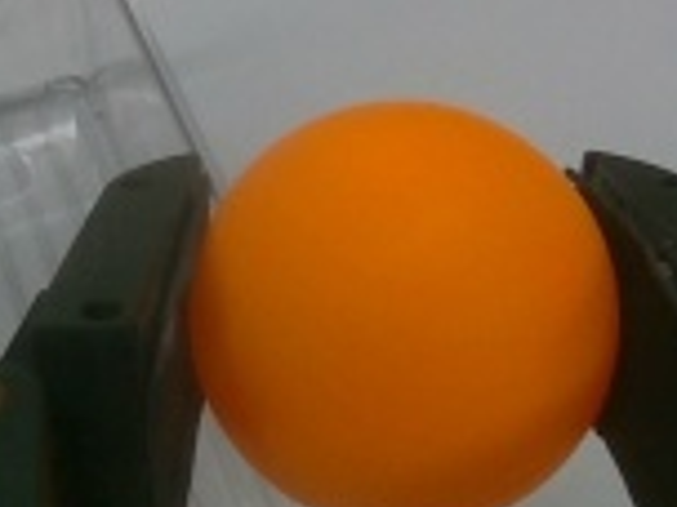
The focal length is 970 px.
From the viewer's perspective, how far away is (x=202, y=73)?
0.881 ft

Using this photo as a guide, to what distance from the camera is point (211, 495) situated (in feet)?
0.691

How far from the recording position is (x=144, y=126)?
0.845 feet

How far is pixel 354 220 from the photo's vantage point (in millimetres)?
71

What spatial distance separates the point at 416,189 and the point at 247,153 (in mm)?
191

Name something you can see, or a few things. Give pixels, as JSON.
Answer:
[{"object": "orange ball", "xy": [403, 309]}]

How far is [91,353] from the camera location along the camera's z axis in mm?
70

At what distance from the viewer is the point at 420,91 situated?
273 mm

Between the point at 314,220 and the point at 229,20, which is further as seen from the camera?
the point at 229,20

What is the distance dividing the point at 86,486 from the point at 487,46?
0.232m

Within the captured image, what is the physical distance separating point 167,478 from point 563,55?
0.235m

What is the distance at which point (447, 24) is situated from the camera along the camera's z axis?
0.941 feet

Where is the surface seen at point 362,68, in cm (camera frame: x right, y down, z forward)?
(0.7, -5.3, 27.5)

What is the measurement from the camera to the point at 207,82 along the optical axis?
0.268m

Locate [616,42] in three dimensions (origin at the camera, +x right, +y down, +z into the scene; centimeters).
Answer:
(8.3, -6.4, 28.9)

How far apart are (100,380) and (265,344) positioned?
1.5 cm
